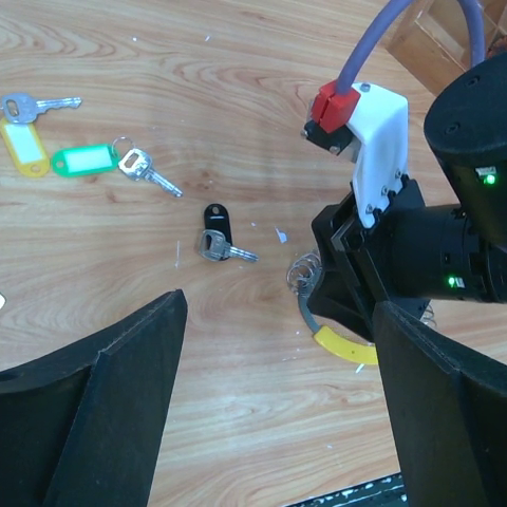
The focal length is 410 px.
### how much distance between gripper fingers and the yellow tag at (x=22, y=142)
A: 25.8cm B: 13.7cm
A: 25.8cm

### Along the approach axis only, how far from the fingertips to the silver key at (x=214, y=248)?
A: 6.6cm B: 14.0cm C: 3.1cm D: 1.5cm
B: 14.0cm

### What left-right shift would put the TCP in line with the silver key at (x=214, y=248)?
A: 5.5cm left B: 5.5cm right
A: 5.5cm left

